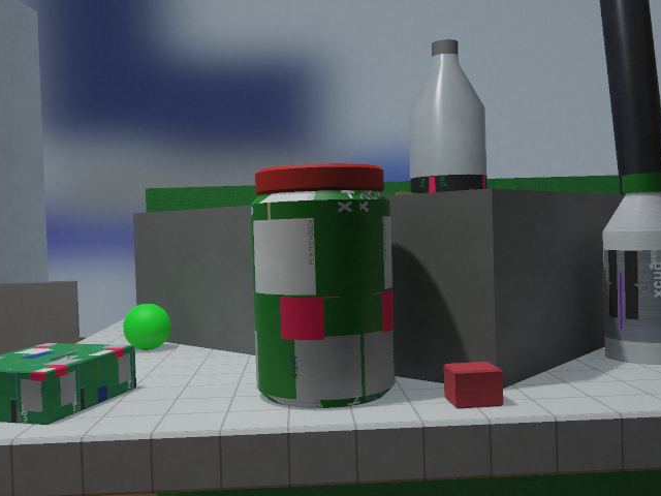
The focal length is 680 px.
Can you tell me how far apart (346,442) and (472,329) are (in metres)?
0.12

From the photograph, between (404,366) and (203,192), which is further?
(203,192)

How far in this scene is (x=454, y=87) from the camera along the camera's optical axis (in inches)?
29.88

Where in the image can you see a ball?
[147,327]

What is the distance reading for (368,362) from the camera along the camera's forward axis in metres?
0.38

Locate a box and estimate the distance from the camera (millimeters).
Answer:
[38,382], 359 millimeters

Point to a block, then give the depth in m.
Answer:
(473,384), 0.366 m

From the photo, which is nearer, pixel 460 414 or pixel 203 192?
pixel 460 414

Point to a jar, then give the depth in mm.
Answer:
[322,285], 369 mm

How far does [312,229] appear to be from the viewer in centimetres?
36.8

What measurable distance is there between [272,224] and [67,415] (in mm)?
155

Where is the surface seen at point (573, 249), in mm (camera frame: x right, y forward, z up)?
(175, 490, -1)

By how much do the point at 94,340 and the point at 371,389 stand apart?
14.41 inches

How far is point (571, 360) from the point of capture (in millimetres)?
486

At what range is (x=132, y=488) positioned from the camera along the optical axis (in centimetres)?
33.7

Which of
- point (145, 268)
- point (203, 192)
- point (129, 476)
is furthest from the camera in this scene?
point (203, 192)

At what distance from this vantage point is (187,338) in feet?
1.98

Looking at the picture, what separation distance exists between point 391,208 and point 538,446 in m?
0.18

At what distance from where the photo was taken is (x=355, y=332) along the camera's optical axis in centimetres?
37.4

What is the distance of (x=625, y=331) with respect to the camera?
18.61 inches

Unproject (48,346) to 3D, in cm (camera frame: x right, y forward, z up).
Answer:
(-18.4, 44.2, -6.4)
